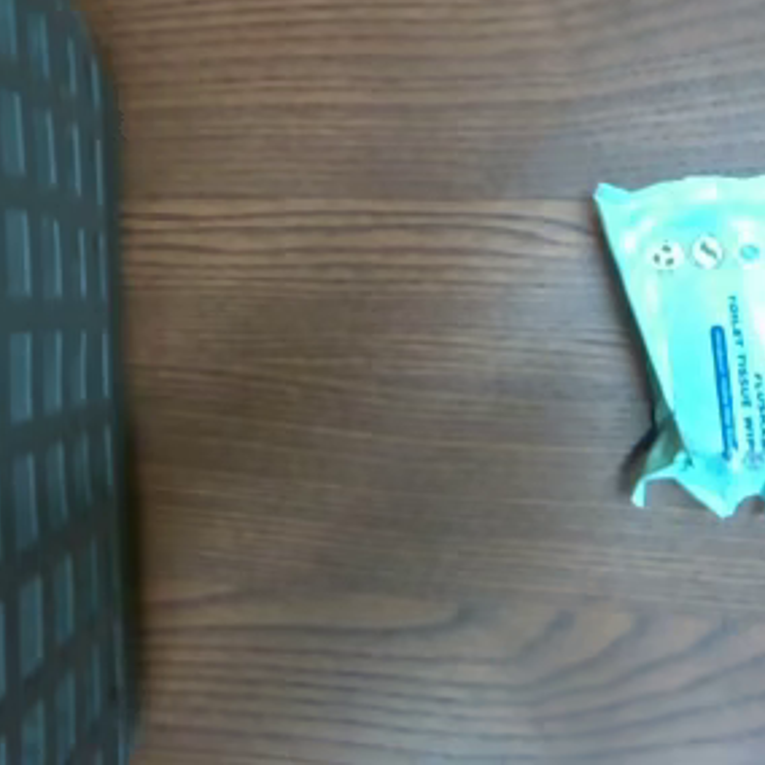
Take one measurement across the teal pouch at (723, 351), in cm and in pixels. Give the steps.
Actual span ≈ 12.1 cm
Edges: (711, 180), (735, 510)
Span in pixels = sqrt((735 - 711)^2 + (510 - 180)^2) = 331 px
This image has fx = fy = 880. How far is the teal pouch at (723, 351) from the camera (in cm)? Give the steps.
Depth = focal length * actual span / span in pixels = 880 * 12.1 / 331 = 32.2 cm
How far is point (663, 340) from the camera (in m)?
0.31
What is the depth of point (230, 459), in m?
0.37
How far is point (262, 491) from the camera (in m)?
0.37
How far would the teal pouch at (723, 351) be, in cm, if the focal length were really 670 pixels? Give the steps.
Depth = focal length * actual span / span in pixels = 670 * 12.1 / 331 = 24.5 cm
